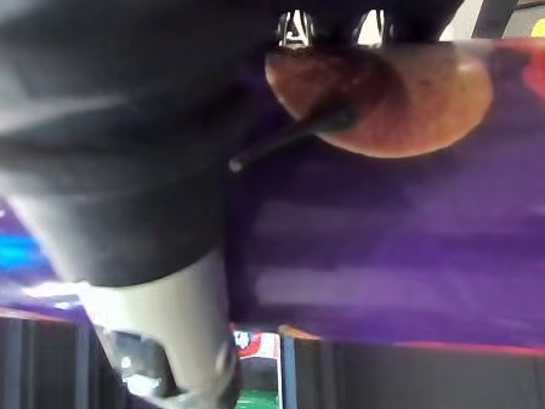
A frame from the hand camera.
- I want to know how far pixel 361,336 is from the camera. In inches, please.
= 3.3
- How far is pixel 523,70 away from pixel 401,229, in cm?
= 4.0
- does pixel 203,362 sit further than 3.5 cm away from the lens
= yes
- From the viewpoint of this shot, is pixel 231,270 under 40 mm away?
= no
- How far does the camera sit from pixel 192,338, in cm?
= 7.7
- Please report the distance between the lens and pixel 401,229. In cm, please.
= 7.4
